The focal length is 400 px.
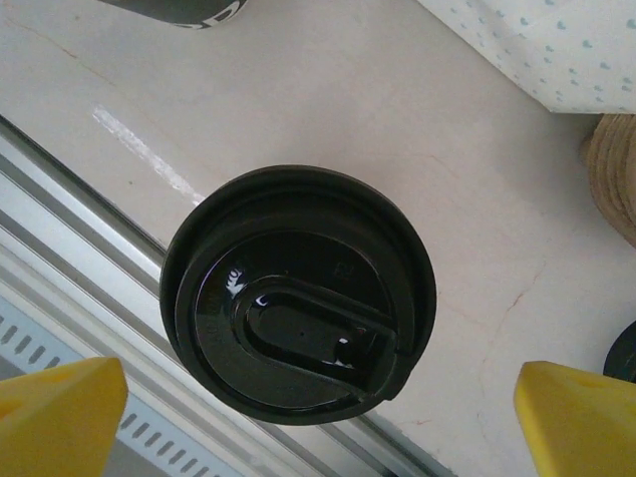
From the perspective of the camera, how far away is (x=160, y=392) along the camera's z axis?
0.882 ft

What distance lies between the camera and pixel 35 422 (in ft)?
0.21

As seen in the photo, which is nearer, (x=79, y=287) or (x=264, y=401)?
(x=264, y=401)

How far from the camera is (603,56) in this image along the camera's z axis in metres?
0.13

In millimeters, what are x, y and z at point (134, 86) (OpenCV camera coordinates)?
(-100, -83, 213)

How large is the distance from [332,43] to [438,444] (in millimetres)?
268

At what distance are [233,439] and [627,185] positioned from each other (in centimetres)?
27.4

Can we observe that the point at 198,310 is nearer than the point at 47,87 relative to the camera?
Yes

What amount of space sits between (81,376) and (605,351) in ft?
0.95

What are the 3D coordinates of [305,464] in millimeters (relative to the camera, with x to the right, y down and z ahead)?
(-9, 163, 283)

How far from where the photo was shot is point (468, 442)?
27.4 centimetres

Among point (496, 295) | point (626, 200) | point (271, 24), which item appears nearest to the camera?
point (626, 200)

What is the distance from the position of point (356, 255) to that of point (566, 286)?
193 mm

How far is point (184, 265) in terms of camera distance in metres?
0.12

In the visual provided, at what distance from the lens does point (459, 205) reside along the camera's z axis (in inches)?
8.91

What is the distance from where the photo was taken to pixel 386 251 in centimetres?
10.9

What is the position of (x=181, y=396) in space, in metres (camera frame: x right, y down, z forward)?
(-0.094, 0.109, 0.269)

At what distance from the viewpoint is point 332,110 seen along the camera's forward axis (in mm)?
213

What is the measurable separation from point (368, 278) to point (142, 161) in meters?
0.17

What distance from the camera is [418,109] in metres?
0.21

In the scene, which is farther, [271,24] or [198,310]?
[271,24]

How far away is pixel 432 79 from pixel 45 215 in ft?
0.78

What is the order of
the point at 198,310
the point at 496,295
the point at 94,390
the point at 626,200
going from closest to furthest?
the point at 94,390
the point at 198,310
the point at 626,200
the point at 496,295
